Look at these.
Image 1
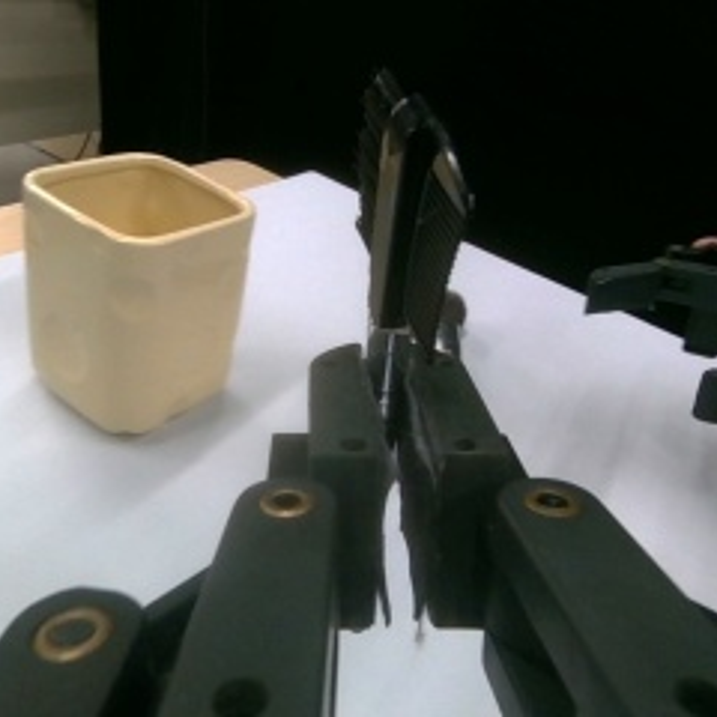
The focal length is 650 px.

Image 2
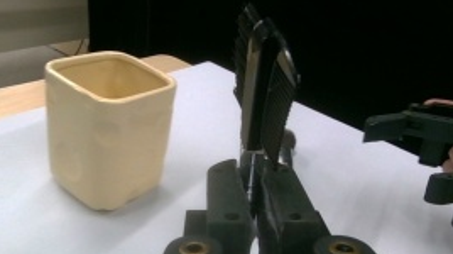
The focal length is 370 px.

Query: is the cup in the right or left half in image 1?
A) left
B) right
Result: A)
